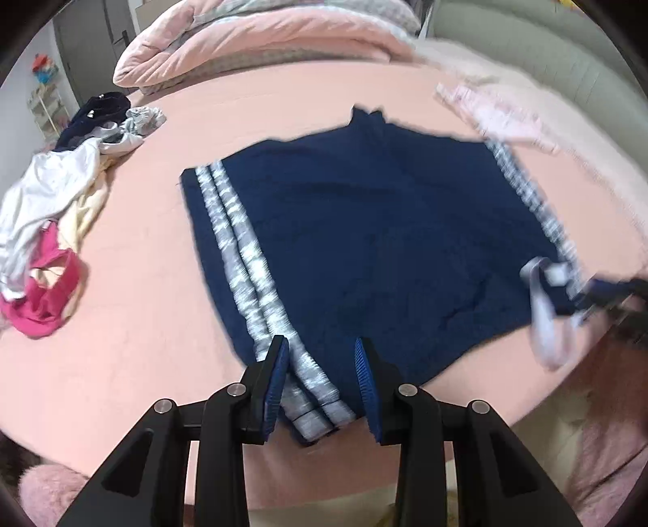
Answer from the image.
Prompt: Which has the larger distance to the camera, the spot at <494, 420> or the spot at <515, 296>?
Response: the spot at <515, 296>

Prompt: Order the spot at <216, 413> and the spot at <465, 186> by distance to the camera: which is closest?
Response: the spot at <216, 413>

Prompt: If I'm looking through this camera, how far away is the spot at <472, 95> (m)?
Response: approx. 0.308 m

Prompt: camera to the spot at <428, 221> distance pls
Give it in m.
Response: approx. 0.172 m

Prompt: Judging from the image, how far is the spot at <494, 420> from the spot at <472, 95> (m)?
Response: approx. 0.517 m

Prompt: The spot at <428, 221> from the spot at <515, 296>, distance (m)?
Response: approx. 0.088 m

